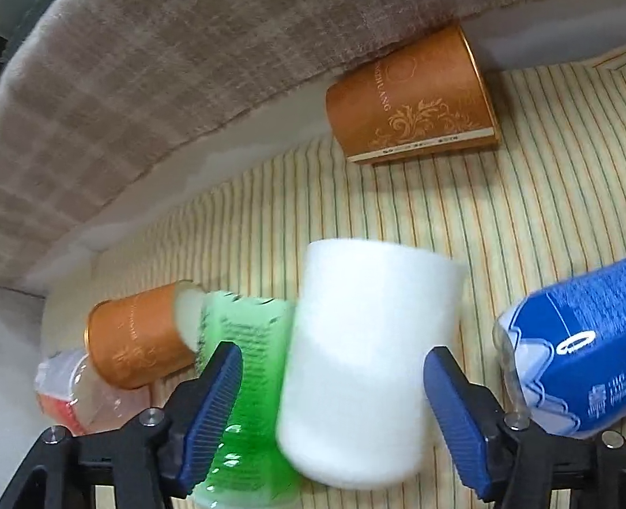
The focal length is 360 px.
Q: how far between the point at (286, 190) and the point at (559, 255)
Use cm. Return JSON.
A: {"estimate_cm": 18.1}
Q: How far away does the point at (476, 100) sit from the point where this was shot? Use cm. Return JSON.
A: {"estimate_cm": 14.0}
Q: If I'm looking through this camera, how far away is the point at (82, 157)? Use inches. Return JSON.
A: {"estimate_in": 8.2}
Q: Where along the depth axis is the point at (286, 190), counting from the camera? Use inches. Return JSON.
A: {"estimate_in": 9.7}
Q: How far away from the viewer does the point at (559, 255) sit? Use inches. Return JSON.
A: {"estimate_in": 6.0}
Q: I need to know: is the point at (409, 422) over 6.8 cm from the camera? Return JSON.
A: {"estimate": true}
